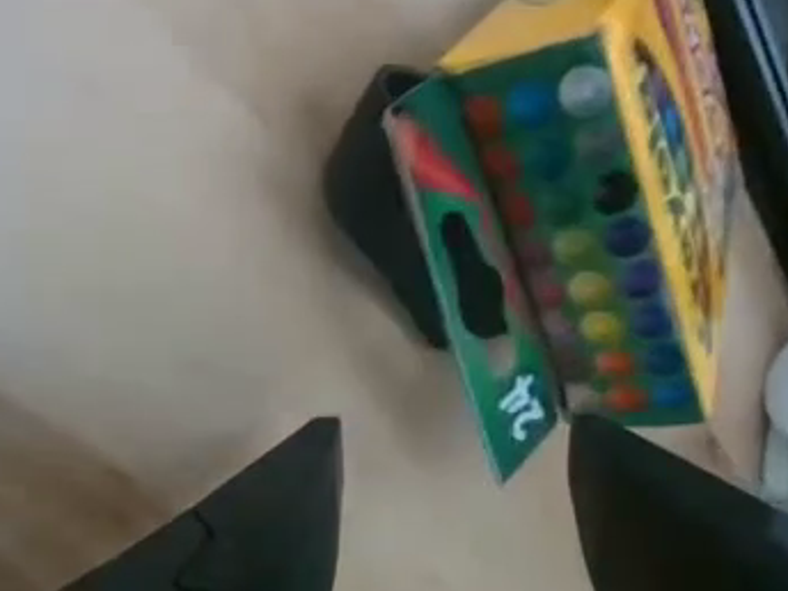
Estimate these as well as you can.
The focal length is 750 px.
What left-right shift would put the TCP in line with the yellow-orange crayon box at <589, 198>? 0.8 in to the right to line up with the yellow-orange crayon box at <589, 198>.
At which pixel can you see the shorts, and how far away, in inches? No shorts in view, so I can't say.
